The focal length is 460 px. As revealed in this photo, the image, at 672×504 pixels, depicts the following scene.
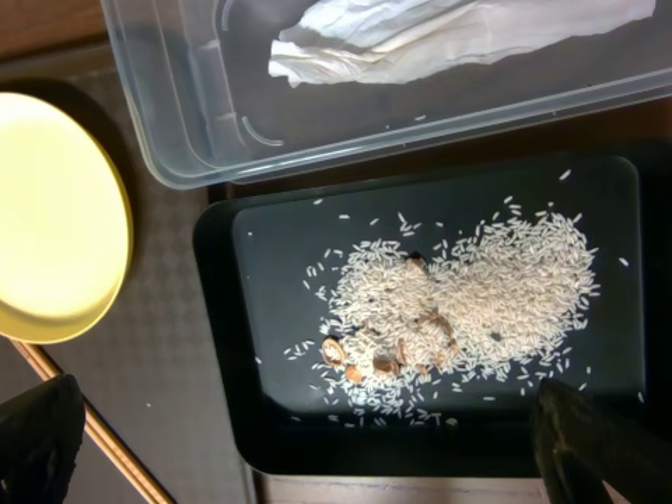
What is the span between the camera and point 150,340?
1.114 ft

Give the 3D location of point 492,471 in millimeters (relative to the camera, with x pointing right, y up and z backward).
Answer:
(98, -138, -293)

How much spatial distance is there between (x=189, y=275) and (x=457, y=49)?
22.5cm

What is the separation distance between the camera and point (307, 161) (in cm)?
20.4

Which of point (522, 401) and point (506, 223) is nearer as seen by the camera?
point (506, 223)

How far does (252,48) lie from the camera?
0.281 meters

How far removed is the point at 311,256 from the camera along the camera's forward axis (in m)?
0.306

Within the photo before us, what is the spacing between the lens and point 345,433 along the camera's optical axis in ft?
1.081

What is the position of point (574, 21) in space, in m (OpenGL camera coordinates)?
(0.122, 0.118, -0.241)

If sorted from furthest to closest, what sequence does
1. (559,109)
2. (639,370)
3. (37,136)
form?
(37,136)
(639,370)
(559,109)

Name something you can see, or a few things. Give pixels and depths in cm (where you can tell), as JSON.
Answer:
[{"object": "clear tub", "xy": [179, 126]}, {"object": "white napkin", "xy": [445, 34], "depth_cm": 24.7}, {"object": "plate", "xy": [24, 217], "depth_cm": 33.2}]

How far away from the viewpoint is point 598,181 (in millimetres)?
271

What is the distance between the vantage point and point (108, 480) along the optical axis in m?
0.375

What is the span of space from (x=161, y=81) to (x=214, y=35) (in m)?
0.083

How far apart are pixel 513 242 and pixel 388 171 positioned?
0.087 metres

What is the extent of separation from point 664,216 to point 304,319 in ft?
0.721

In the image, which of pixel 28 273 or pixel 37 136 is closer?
pixel 37 136

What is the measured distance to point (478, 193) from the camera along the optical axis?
282mm
